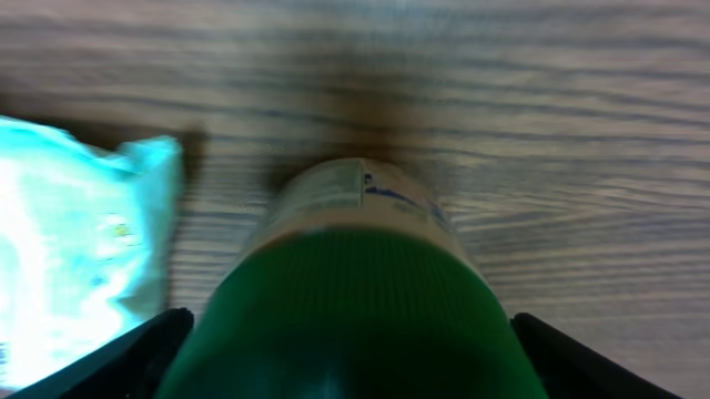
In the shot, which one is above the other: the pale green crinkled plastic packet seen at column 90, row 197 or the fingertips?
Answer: In the shot, the pale green crinkled plastic packet seen at column 90, row 197 is above the fingertips.
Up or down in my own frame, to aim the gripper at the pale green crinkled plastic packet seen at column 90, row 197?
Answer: Shift up.
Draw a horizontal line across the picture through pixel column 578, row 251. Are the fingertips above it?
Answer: No.
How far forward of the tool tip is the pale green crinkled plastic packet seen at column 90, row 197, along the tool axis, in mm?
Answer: I'd say 19 millimeters.
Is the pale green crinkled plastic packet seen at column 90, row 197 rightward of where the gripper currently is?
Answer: no
